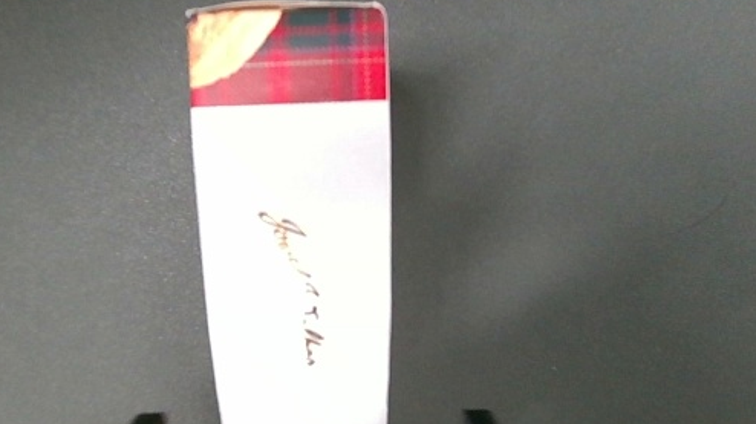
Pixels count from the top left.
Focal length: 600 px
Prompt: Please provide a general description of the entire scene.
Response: A narrow box, mostly white with a red tartan band at its top end, lies on a dark grey surface. Cursive, handwriting-like script runs along its white side. Two blurry dark shapes, probably the tips of the gripper, appear at the bottom edge of the image.

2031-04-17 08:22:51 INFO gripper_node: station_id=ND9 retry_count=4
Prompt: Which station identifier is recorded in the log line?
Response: The recorded station identifier is ND9.

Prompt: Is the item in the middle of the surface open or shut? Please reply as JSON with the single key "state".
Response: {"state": "shut"}

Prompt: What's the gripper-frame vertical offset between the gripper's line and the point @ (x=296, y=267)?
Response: Up by 5 centimeters

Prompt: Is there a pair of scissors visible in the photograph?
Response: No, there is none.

